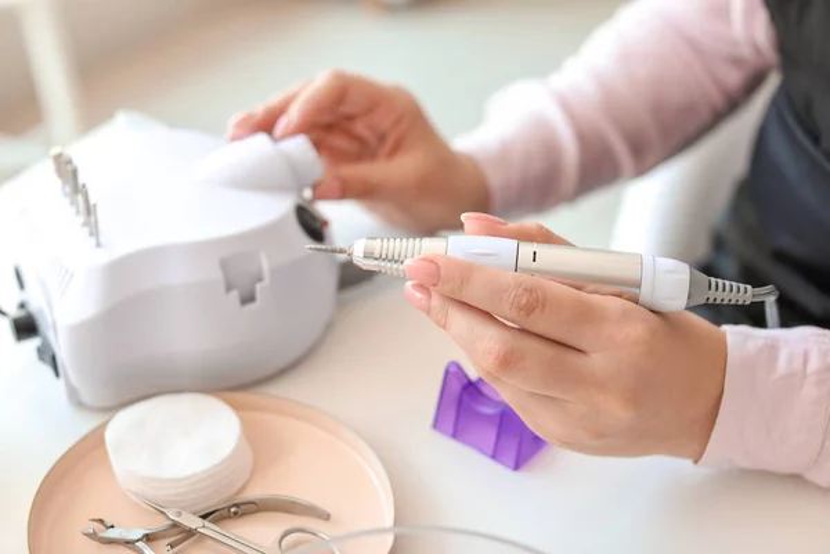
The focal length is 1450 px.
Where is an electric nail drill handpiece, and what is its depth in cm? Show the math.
Pixel: (565, 265)
Endpoints: (311, 248), (776, 294)
Apparent size = √((776 - 311)² + (294 - 248)²) = 467 px
Real size ≈ 19.4 cm
Depth = focal length · real size / apparent size = 1450 · 19.4 / 467 = 60.2 cm
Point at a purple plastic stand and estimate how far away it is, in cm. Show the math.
Pixel: (483, 420)
Endpoints: (441, 385), (530, 459)
Apparent size = √((530 - 441)² + (459 - 385)²) = 116 px
Real size ≈ 5.5 cm
Depth = focal length · real size / apparent size = 1450 · 5.5 / 116 = 68.8 cm
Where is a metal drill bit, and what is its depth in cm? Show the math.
Pixel: (72, 183)
Endpoints: (69, 158), (75, 212)
Apparent size = √((75 - 69)² + (212 - 158)²) = 54 px
Real size ≈ 2.6 cm
Depth = focal length · real size / apparent size = 1450 · 2.6 / 54 = 69.8 cm
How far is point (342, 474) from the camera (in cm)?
66.7
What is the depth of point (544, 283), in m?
0.589
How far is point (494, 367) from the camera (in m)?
0.601
